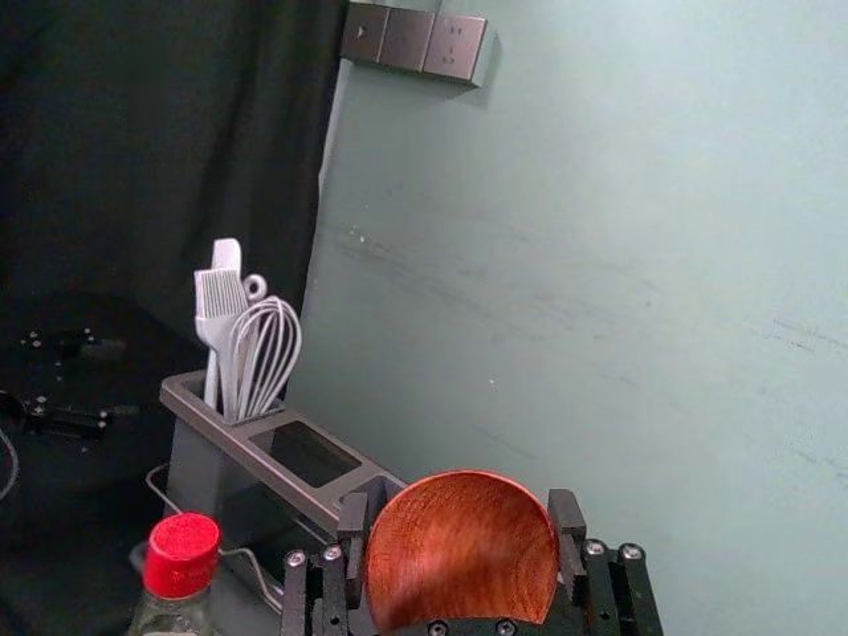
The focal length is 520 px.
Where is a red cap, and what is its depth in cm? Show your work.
Pixel: (183, 542)
Endpoints: (147, 550), (216, 561)
Apparent span = √((216 − 147)² + (561 − 550)²) = 70 px
Actual span ≈ 3.0 cm
Distance = focal length × actual span / apparent span = 520 × 3.0 / 70 = 22.3 cm
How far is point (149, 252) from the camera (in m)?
0.875
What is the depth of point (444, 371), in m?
0.908
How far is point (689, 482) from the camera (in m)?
0.723
